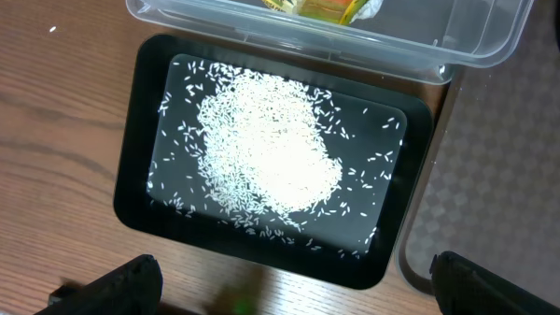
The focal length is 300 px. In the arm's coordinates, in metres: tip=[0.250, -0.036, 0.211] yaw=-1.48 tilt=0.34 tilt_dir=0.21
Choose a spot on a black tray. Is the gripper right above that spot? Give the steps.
Black tray: pixel (354, 270)
Spot straight below the gripper: (300, 168)
Offset right in the picture ≈ 0.058 m
Offset up in the picture ≈ -0.106 m
Picture right, in the arm's axes = (cos(yaw), sin(yaw)) = (cos(-1.48), sin(-1.48)) = (0.091, -0.996)
Picture up, in the arm's axes = (-sin(yaw), cos(yaw)) = (0.996, 0.091)
Move = offset right · picture right + offset up · picture up = 0.058 · (0.091, -0.996) + (-0.106) · (0.996, 0.091) = (-0.100, -0.067) m
Goal = tip + move = (0.250, -0.036) + (-0.100, -0.067) = (0.150, -0.103) m
Length of the move = √((-0.100)² + (-0.067)²) = 0.120 m
Lined up (within 0.02 m)? 0.120 ≥ 0.02, so no
